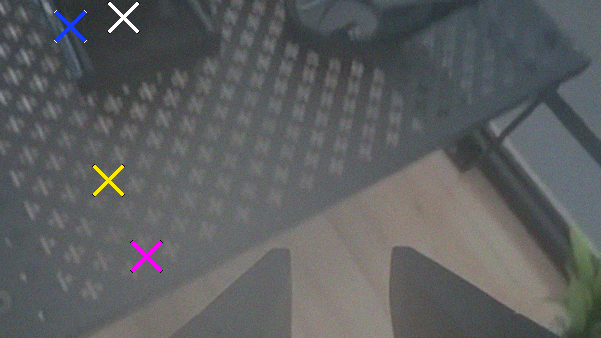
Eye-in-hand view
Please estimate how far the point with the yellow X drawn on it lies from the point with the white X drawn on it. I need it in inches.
I'd say 2.9 inches.
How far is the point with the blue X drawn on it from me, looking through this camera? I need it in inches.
The depth is 8.8 inches.
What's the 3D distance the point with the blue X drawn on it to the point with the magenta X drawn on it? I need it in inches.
Straight line: 4.1 inches.
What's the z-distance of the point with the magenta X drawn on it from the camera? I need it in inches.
About 8.0 inches.
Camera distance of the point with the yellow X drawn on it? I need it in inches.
Its depth is about 8.5 inches.
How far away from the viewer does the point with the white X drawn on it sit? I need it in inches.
The depth is 9.1 inches.
